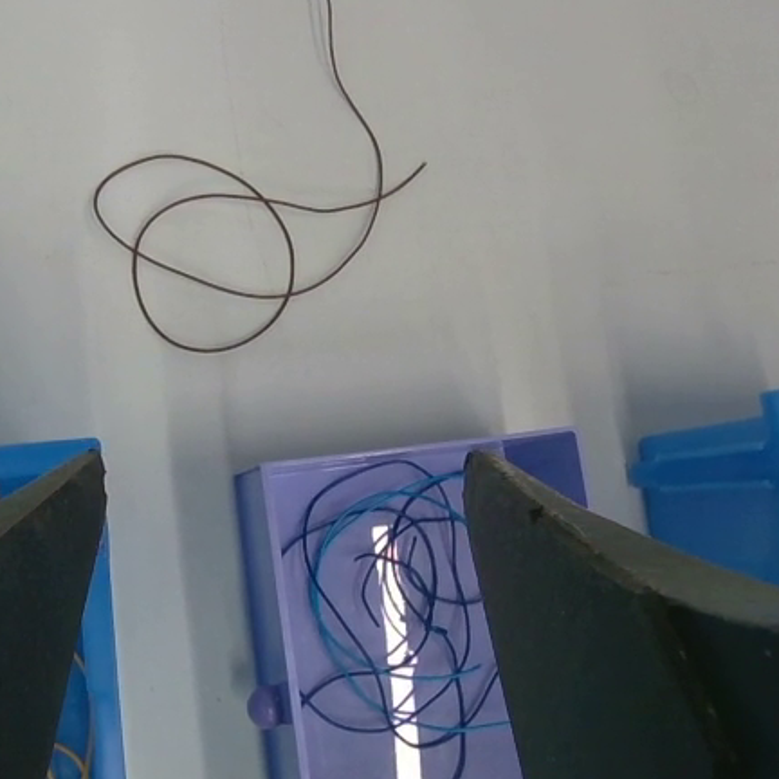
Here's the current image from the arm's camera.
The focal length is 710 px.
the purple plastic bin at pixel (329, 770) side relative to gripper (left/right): Right
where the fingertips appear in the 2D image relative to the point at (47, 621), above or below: Above
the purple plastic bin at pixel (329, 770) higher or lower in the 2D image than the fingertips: Lower
